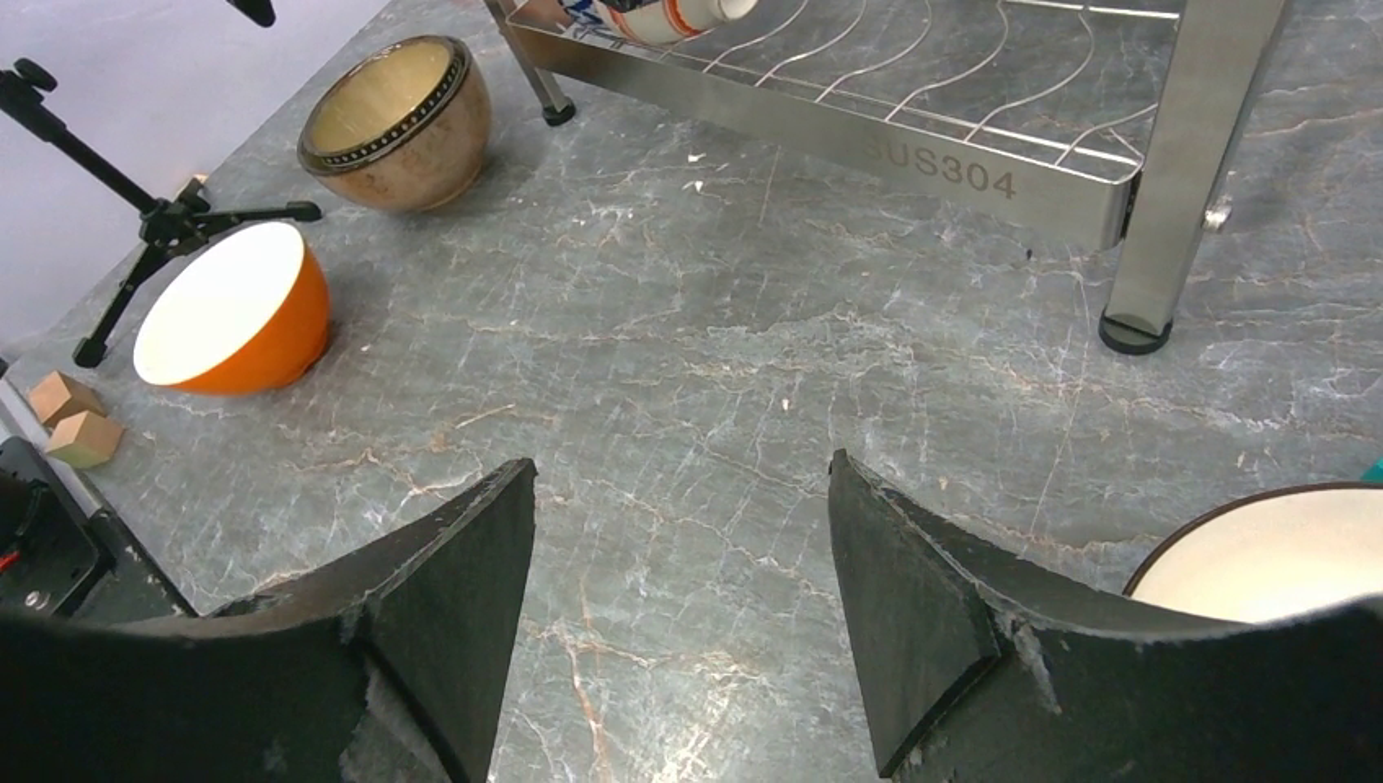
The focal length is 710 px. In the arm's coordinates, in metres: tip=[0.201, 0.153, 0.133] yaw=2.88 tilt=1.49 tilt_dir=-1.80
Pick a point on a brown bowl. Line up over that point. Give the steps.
Brown bowl: at (395, 131)
Going straight down, the gripper lands at: (805, 633)
Error right in the image ≈ -0.200 m
Error up in the image ≈ 0.287 m
Image right, in the arm's axes = (cos(yaw), sin(yaw)) = (cos(2.88), sin(2.88)) = (-0.966, 0.259)
Image up, in the arm's axes = (-sin(yaw), cos(yaw)) = (-0.259, -0.966)
Move = error right × image right + error up × image up = -0.200 × (-0.966, 0.259) + 0.287 × (-0.259, -0.966) = (0.119, -0.329) m
Goal = tip + move = (0.201, 0.153) + (0.119, -0.329) = (0.320, -0.176) m
Length of the move = √(0.119² + (-0.329)²) = 0.350 m
Lined up already (within 0.02 m)? 0.350 ≥ 0.02, so no
